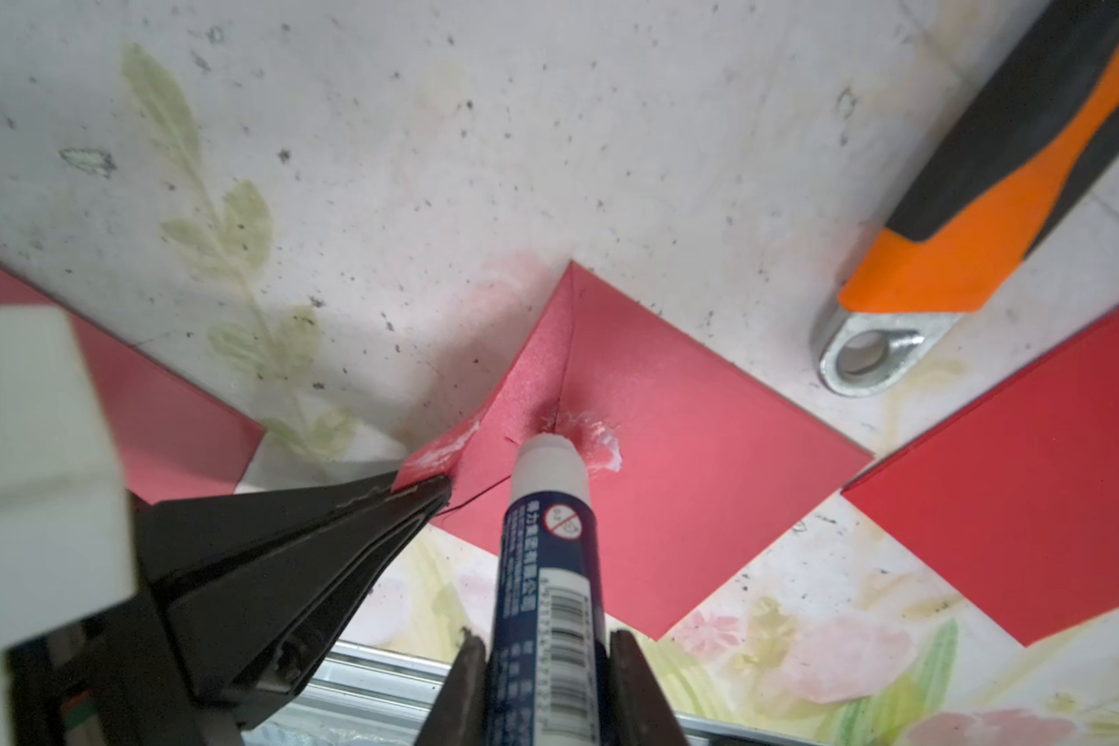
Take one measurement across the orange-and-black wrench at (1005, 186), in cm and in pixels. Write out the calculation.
Physical span: about 2.7 cm
Edges: (945, 136), (1052, 226)
Apparent span = sqrt((1052 - 945)^2 + (226 - 136)^2) = 140 px
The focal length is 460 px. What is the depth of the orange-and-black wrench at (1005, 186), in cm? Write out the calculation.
Distance from the camera = focal length * physical span / apparent span = 460 * 2.7 / 140 = 8.9 cm
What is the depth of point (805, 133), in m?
0.102
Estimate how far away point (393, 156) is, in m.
0.114
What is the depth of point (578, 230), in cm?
11.8
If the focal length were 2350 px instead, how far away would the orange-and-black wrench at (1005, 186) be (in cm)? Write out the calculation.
Distance from the camera = focal length * physical span / apparent span = 2350 * 2.7 / 140 = 45.3 cm
